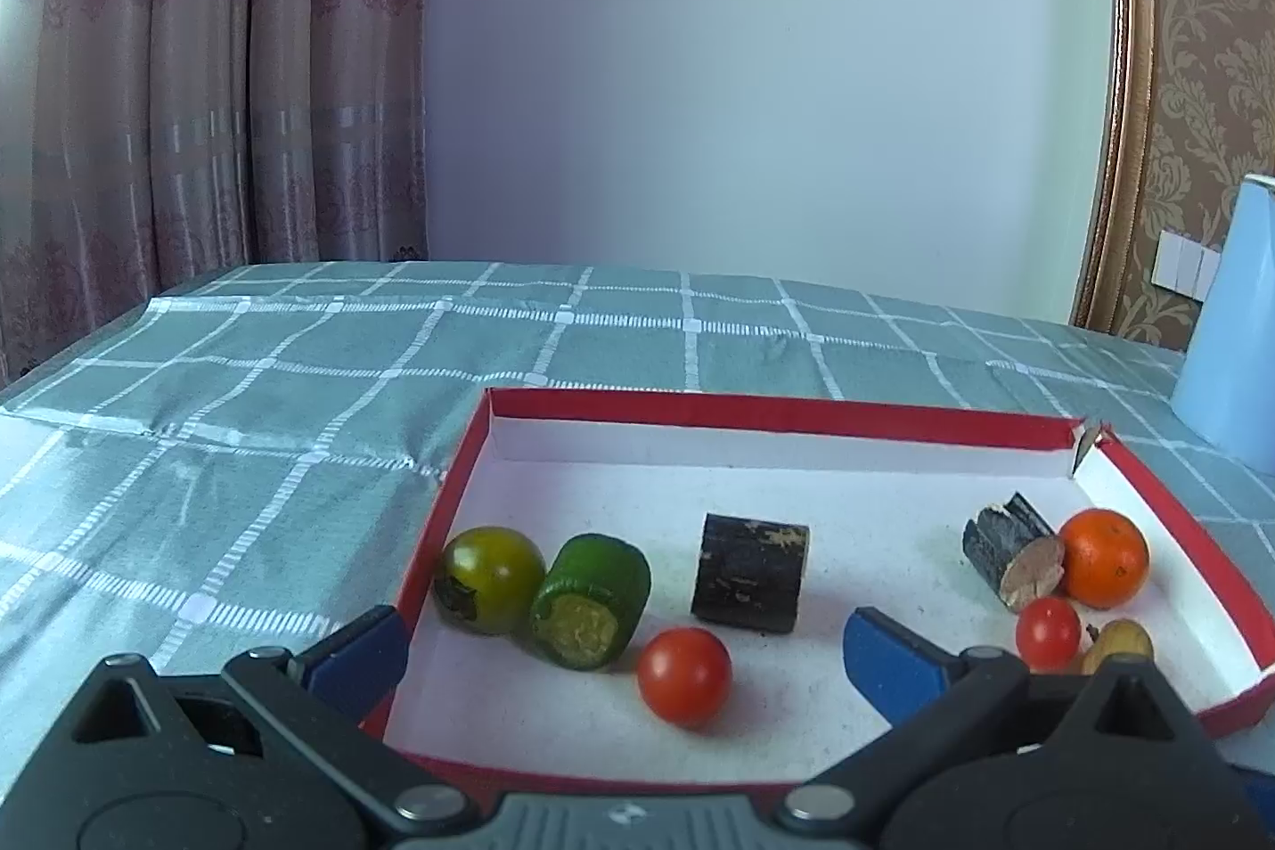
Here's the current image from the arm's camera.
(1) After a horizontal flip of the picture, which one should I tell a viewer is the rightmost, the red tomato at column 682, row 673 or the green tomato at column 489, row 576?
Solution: The green tomato.
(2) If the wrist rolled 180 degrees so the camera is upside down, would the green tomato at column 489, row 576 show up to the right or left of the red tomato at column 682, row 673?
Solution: Right.
